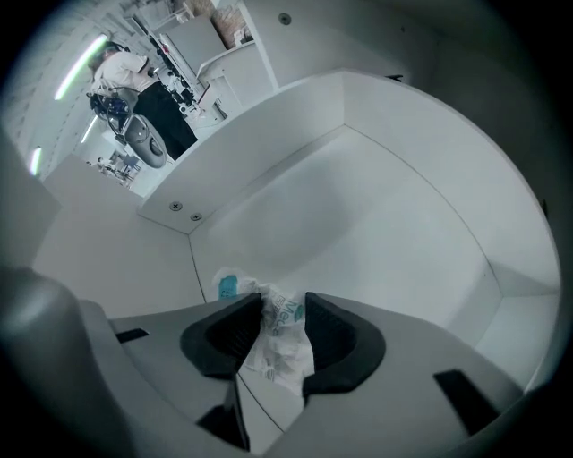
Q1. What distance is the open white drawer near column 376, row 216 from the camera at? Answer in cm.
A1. 22.3

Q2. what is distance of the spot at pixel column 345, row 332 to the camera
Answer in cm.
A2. 5.7

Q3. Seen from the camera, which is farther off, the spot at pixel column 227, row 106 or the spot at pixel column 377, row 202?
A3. spot at pixel column 227, row 106

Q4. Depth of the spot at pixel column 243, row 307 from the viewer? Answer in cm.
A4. 8.1

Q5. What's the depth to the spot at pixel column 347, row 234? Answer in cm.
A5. 23.1

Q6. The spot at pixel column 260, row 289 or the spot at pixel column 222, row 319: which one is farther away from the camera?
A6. spot at pixel column 260, row 289

